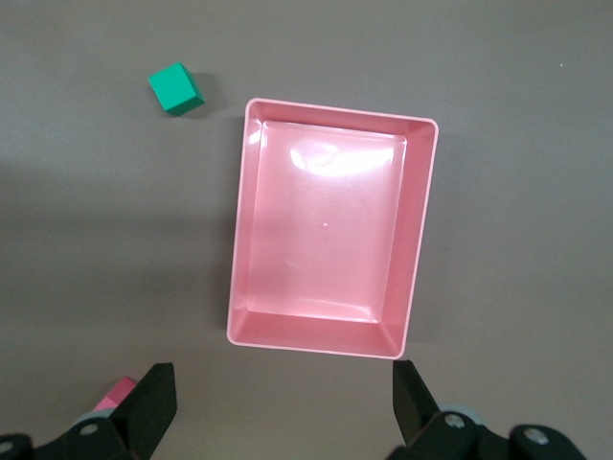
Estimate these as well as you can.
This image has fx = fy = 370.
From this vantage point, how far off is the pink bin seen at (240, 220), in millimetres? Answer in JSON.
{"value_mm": 491}
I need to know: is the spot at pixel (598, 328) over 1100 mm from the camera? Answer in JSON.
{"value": false}
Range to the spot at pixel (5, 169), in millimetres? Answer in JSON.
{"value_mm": 555}
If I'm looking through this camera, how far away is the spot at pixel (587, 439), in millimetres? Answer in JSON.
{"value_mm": 642}
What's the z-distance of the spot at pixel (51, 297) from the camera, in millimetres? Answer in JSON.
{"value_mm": 587}
